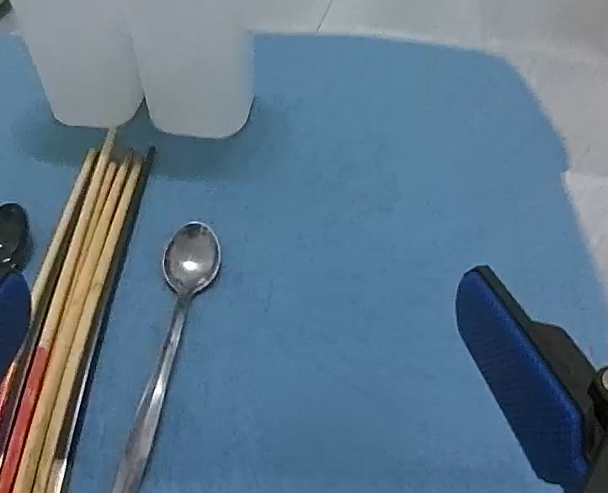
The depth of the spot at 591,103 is 1.186 m.
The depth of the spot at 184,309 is 0.231 m.
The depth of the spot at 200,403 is 0.209 m.
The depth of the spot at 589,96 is 1.205 m.
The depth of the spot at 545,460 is 0.076 m.
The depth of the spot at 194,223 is 0.256 m.
